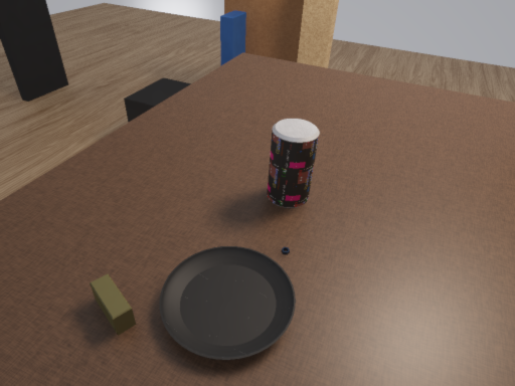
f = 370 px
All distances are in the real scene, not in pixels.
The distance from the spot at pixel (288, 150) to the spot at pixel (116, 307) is 28.2 centimeters.
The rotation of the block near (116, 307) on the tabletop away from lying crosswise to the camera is 49°.
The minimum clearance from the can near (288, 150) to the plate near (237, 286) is 11.1 centimeters.
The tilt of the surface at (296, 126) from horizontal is 0°.
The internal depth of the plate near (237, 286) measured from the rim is 1.2 centimeters.
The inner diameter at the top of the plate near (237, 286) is 14.7 centimeters.
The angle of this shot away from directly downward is 53°.
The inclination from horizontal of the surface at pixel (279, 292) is 24°.
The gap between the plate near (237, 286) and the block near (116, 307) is 2.6 centimeters.
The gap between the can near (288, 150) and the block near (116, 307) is 25.5 centimeters.
